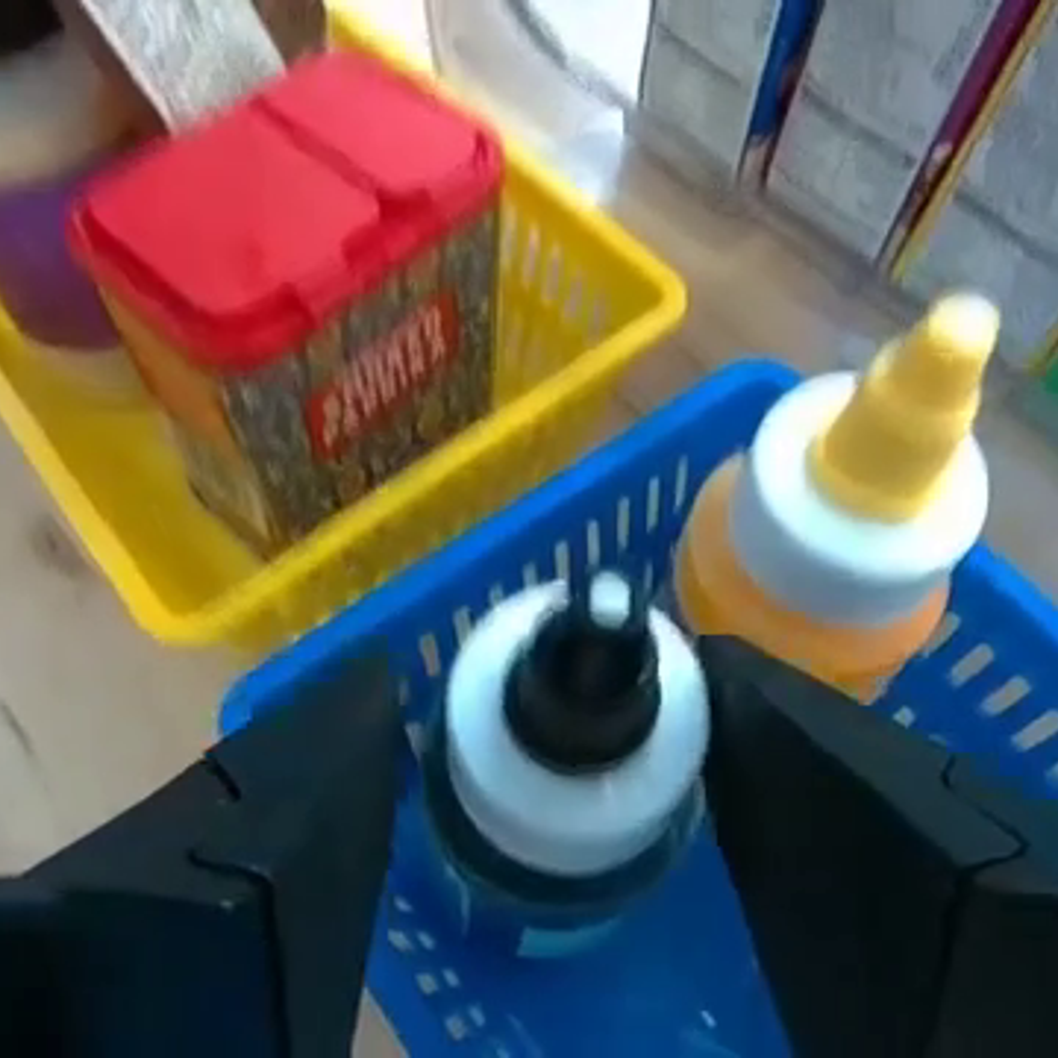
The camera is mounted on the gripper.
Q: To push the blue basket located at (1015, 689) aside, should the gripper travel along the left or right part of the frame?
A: right
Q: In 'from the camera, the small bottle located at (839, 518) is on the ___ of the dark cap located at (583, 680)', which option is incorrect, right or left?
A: left
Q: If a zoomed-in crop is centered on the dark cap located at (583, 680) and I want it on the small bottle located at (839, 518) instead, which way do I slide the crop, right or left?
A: right
